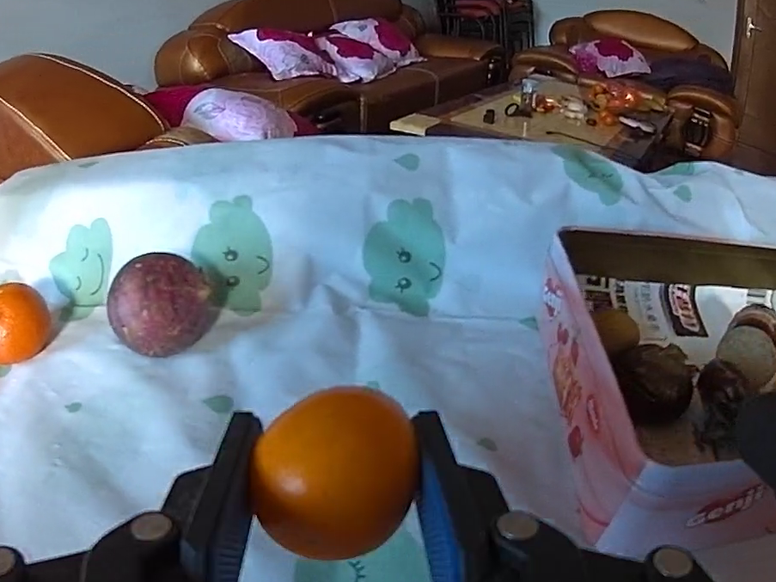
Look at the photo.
How wide must the gripper open to fit around the rough-skinned orange at [337, 465]? (in cm) Round it.
About 3 centimeters.
What is the direct line distance between the white cloth at [389, 263] and the smaller orange at [12, 321]? (in cm) Round it.
About 20 centimeters.
